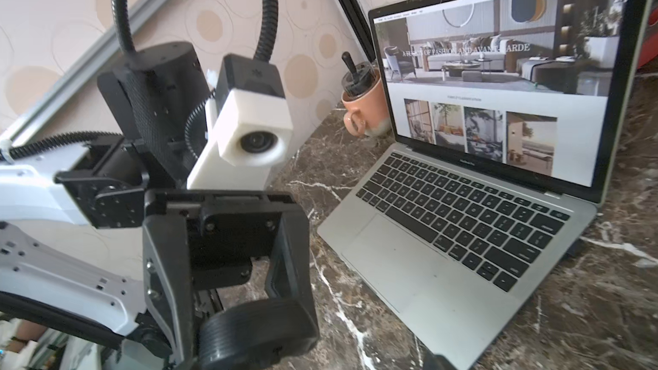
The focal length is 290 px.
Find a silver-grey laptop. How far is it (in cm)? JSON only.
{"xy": [507, 54], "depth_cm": 27.9}
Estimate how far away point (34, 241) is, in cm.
34.7
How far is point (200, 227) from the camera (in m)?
0.179
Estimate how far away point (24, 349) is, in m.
1.046
